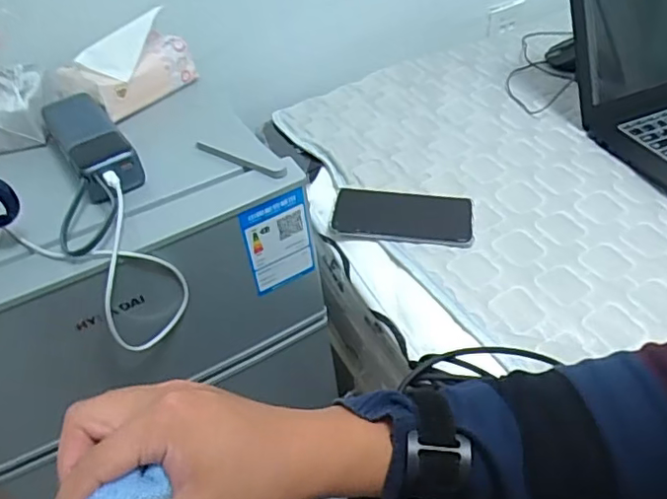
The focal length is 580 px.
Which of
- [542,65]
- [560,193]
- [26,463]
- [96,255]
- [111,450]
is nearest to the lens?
[111,450]

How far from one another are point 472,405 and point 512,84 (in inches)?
27.34

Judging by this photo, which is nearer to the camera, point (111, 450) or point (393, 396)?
point (111, 450)

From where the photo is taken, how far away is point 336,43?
3.917 feet

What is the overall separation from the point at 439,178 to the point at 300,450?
19.95 inches

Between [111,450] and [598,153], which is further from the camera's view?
[598,153]

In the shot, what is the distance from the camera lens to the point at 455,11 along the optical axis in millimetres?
1162

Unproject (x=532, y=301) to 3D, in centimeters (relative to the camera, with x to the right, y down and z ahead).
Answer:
(20.6, 5.4, 60.4)

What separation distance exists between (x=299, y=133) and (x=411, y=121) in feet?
0.550

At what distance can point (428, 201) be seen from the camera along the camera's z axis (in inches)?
28.21

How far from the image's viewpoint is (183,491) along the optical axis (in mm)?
288

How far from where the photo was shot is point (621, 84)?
1.007 metres

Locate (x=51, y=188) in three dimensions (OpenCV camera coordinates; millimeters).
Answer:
(-321, -69, 650)

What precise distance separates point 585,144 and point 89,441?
2.352 ft

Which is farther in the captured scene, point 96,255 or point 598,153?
point 598,153

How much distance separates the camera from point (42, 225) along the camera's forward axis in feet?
2.173

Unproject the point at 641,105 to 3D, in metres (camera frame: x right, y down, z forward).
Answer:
(0.426, -0.200, 0.807)

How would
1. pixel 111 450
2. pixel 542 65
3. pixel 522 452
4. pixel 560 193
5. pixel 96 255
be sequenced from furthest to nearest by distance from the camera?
pixel 542 65 → pixel 560 193 → pixel 96 255 → pixel 522 452 → pixel 111 450

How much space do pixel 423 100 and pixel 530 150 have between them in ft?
0.634

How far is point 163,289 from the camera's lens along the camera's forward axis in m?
0.518

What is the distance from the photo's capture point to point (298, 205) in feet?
1.796

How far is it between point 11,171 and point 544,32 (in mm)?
875

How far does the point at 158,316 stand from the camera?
53.4 centimetres
